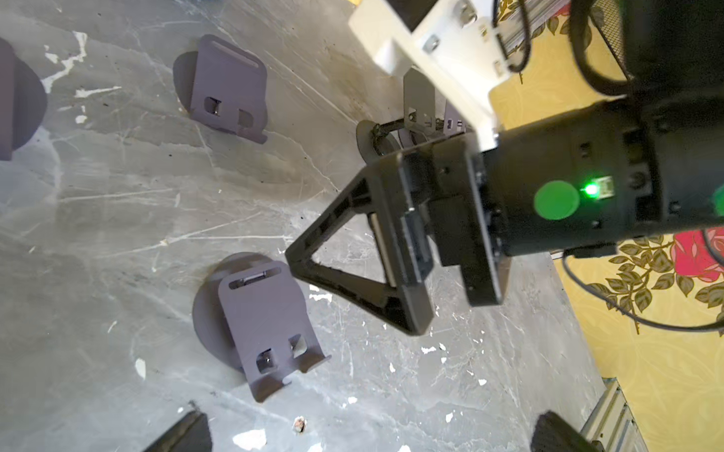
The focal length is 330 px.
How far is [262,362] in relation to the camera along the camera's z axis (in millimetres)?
228

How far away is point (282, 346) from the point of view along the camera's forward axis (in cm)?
23.8

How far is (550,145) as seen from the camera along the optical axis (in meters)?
0.13

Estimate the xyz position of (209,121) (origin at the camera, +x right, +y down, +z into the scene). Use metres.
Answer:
(-0.123, -0.078, 0.273)

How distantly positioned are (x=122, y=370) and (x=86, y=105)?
0.17m

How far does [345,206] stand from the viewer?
0.14 metres

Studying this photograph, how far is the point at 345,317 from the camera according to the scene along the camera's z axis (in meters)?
0.30

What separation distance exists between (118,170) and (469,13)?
23.5 cm

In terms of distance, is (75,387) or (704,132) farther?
(75,387)

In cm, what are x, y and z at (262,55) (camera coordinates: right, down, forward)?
(-10.7, -17.3, 37.2)

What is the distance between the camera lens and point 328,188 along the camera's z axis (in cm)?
35.5

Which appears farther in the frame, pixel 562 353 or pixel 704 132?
pixel 562 353

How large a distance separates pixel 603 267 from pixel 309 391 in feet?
2.26

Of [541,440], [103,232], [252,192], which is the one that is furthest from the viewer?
[252,192]

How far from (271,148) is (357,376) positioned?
214mm

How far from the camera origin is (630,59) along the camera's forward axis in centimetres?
11.3

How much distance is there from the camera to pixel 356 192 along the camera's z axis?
13.5 cm

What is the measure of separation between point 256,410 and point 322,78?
1.153 feet

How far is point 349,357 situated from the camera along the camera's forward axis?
28.9cm

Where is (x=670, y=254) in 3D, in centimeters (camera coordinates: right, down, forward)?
(57.1, 5.0, 60.9)

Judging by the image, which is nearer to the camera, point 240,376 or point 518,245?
point 518,245

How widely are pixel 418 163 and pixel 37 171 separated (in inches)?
9.00

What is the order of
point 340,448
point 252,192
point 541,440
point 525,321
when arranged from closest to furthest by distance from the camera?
point 541,440
point 340,448
point 252,192
point 525,321
